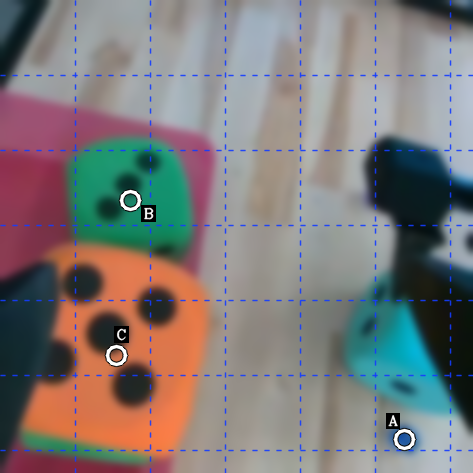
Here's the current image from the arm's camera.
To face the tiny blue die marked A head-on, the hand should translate 139 mm to the right and 227 mm down.
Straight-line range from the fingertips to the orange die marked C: 103 mm.
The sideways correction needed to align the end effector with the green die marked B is 54 mm to the left.
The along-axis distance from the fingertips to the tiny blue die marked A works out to 171 mm.
